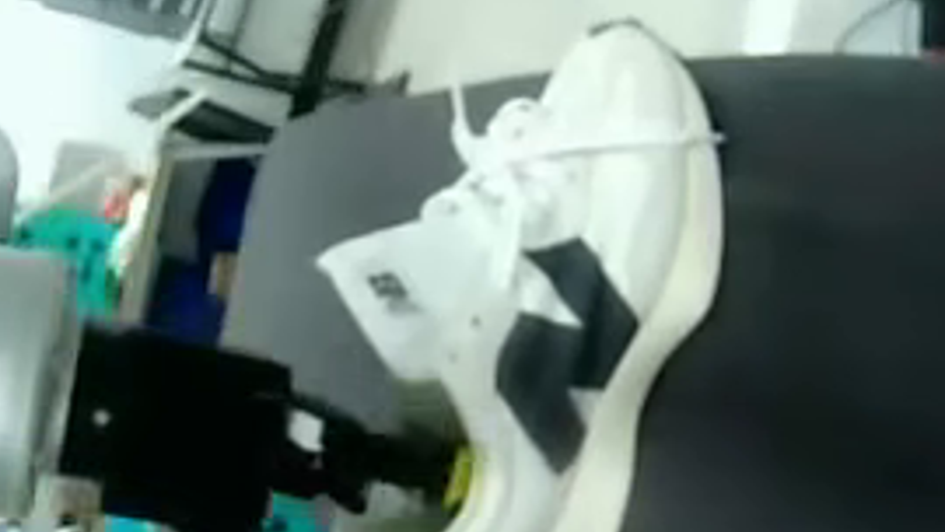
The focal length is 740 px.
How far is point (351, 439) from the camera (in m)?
0.280
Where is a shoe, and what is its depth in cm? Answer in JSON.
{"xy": [547, 281], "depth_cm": 31.5}
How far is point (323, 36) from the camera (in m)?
3.031
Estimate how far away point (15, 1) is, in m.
2.248
